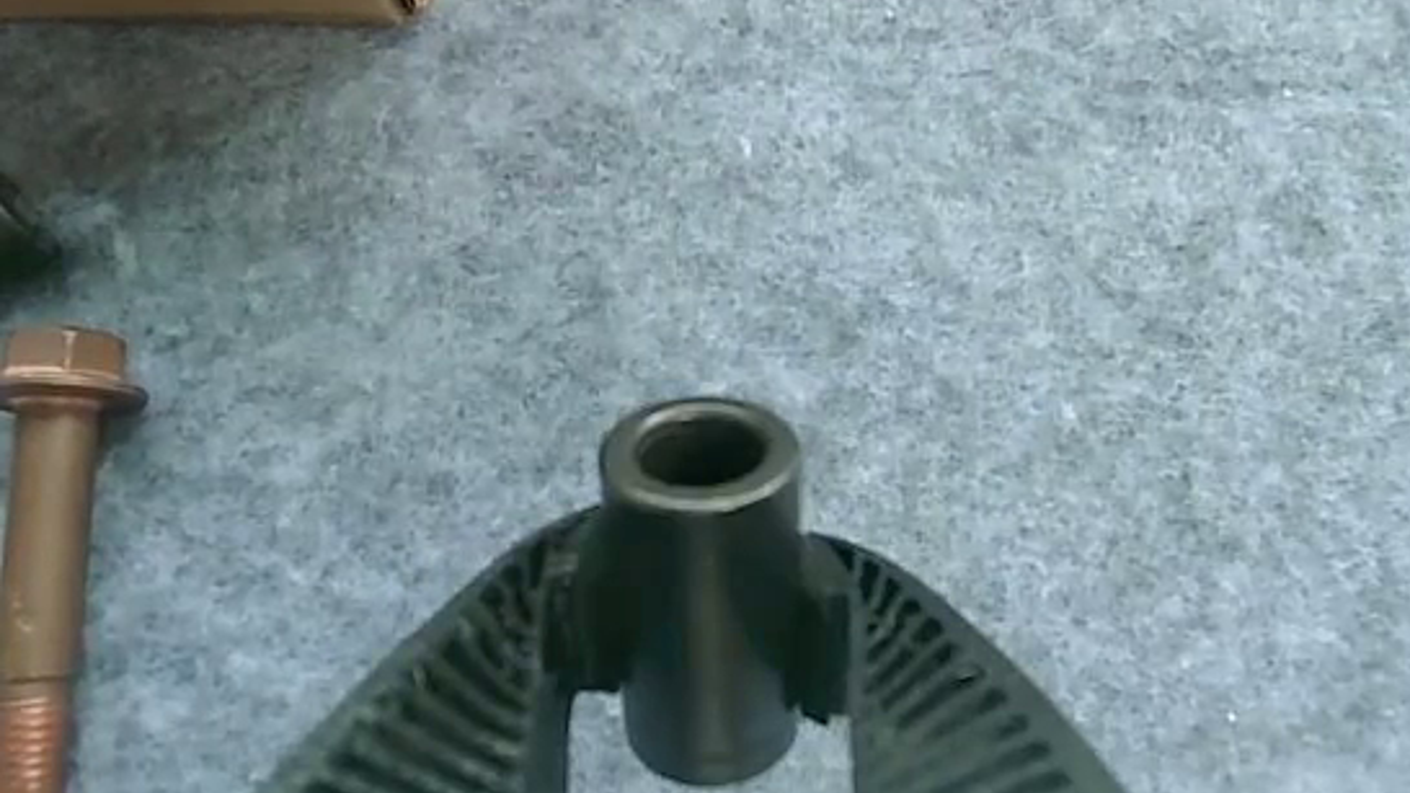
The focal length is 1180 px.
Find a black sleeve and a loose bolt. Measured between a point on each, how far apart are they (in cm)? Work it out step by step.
Black sleeve: pixel (701, 572), depth ~ 10.4 cm
Loose bolt: pixel (47, 597), depth ~ 14.7 cm
Gap across the image ~ 8.6 cm
Depth gap = 14.7 - 10.4 = 4.3 cm
Total distance = sqrt(gap across the image**2 + depth gap**2) = sqrt(8.6**2 + 4.3**2) = 9.6 cm
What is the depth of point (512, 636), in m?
0.102
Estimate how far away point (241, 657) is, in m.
0.154
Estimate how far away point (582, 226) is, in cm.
17.5
